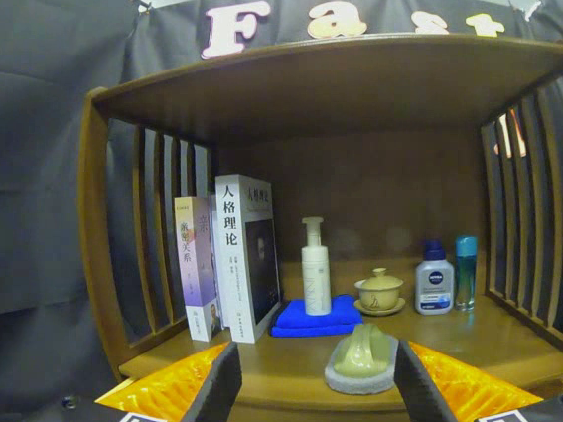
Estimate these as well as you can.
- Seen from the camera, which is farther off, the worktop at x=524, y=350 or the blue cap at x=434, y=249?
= blue cap
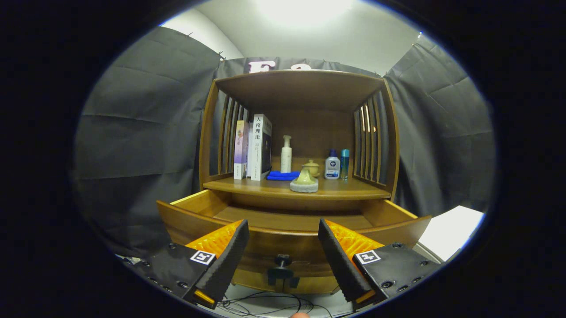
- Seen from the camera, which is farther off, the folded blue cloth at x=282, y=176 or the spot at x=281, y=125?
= spot at x=281, y=125
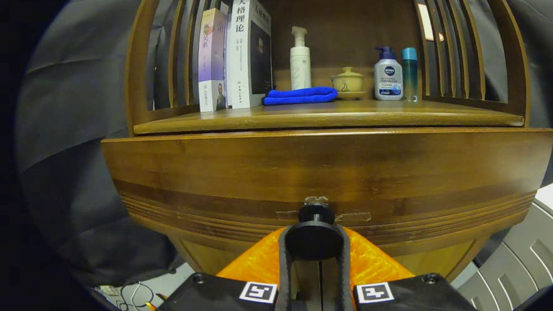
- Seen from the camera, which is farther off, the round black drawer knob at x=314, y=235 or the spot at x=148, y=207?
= spot at x=148, y=207
